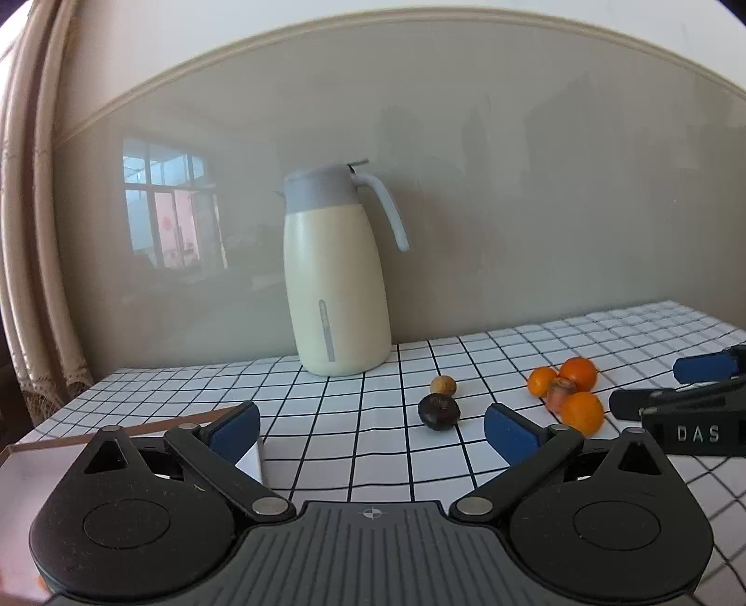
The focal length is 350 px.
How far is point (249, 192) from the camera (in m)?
0.51
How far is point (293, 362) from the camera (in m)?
0.53
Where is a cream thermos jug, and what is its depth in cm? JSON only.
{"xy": [332, 264], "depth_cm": 42.0}
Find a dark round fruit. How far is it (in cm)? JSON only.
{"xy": [438, 411], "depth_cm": 30.7}
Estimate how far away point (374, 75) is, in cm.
45.5
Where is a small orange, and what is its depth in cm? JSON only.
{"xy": [581, 413], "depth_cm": 24.4}
